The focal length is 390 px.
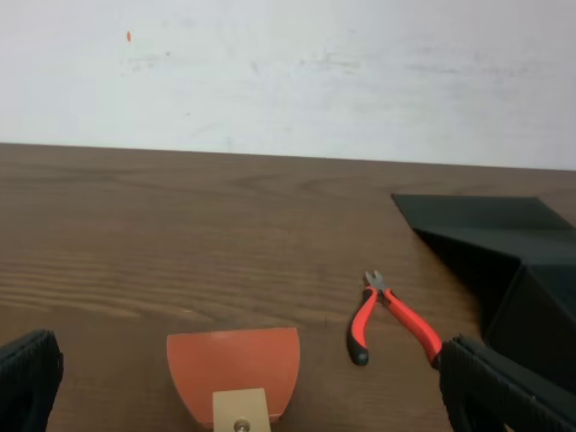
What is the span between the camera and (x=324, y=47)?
529 millimetres

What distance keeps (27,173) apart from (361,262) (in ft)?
1.520

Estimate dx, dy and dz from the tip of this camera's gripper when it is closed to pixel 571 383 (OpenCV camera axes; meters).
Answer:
(0.171, 0.062, 0.141)

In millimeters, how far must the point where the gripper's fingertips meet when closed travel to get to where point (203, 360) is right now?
192

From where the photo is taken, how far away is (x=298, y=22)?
512 millimetres

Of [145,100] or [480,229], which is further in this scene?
[145,100]

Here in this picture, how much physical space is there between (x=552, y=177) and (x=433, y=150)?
0.176 meters

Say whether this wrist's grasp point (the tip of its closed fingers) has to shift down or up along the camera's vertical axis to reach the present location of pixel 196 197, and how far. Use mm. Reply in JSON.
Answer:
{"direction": "up", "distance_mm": 58}

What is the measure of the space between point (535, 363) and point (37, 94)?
0.671 meters

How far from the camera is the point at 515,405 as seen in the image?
0.241 ft

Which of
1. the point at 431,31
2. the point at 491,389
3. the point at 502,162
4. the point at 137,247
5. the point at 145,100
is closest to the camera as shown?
the point at 491,389

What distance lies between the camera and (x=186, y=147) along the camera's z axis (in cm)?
59.8

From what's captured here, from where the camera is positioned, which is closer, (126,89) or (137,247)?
(137,247)

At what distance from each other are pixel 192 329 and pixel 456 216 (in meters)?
0.345

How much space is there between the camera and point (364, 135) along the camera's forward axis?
594 mm

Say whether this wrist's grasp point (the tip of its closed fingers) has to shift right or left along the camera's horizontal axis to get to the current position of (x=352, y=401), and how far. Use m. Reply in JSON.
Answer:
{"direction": "right", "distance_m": 0.053}

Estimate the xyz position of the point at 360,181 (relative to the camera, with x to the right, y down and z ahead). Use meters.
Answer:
(0.100, -0.048, 0.556)

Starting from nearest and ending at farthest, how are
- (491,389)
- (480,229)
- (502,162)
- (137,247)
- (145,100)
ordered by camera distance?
1. (491,389)
2. (137,247)
3. (480,229)
4. (145,100)
5. (502,162)

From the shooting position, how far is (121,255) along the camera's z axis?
0.379m

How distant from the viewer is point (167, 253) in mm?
387

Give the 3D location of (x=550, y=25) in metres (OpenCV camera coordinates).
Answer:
(0.333, -0.243, 0.525)

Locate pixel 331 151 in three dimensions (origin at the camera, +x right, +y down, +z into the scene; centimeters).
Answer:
(6.6, -9.9, 60.7)

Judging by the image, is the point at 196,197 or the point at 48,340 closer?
the point at 48,340

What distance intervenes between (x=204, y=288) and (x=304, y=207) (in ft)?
0.604

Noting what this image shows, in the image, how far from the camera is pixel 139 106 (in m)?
0.565

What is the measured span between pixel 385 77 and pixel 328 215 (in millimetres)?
224

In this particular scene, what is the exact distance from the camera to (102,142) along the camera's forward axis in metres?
0.593
